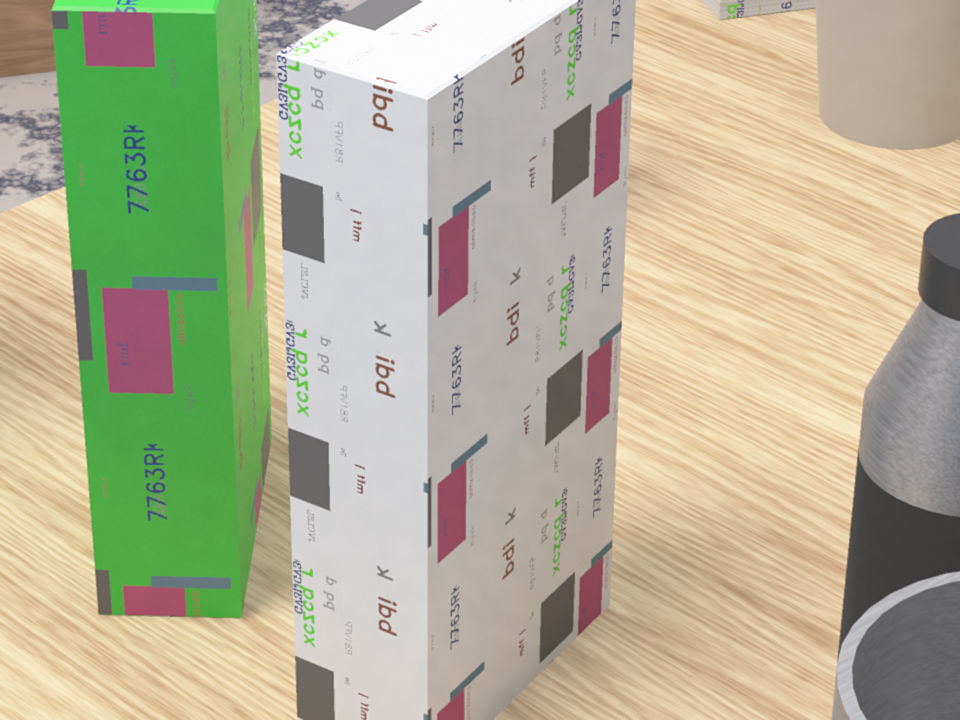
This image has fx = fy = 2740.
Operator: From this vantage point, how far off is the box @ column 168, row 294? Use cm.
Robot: 68.0 cm
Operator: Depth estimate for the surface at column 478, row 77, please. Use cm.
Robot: 59.3 cm
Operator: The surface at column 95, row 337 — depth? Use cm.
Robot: 68.8 cm
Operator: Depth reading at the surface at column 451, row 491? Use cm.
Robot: 64.0 cm
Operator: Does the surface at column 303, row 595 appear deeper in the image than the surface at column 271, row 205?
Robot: no
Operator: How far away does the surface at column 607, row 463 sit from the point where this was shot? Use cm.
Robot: 71.0 cm
